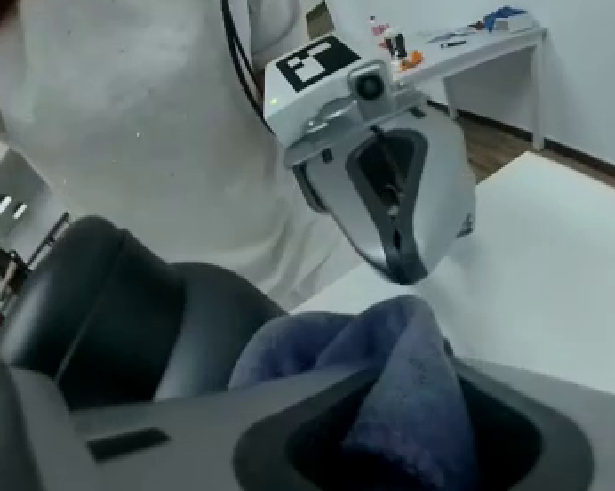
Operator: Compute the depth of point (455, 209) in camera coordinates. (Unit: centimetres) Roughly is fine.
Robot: The distance between the lens and point (455, 209) is 10 centimetres.
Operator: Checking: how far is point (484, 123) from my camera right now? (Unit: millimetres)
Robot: The depth of point (484, 123) is 1540 millimetres.
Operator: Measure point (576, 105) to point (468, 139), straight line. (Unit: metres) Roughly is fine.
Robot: Measured point to point, point (576, 105) and point (468, 139) are 0.81 metres apart.
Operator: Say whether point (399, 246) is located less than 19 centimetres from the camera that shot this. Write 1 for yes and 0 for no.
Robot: 1
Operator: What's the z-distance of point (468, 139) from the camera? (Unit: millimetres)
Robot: Relative to the camera, point (468, 139) sits at a depth of 1563 millimetres.
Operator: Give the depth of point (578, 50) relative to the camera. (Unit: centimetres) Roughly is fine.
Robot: The camera is separated from point (578, 50) by 62 centimetres.
